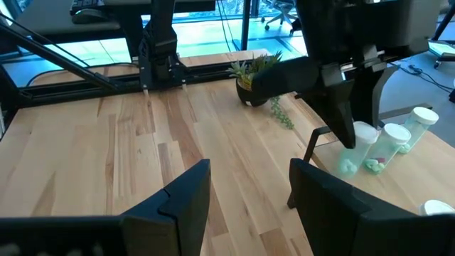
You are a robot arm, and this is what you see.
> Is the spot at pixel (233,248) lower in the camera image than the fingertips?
yes
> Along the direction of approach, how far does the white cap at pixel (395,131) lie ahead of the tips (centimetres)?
approx. 13.7 cm
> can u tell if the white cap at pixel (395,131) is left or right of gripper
right
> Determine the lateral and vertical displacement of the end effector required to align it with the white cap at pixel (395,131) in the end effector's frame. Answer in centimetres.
16.7 cm right, 3.5 cm down
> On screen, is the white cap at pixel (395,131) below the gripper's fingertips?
no
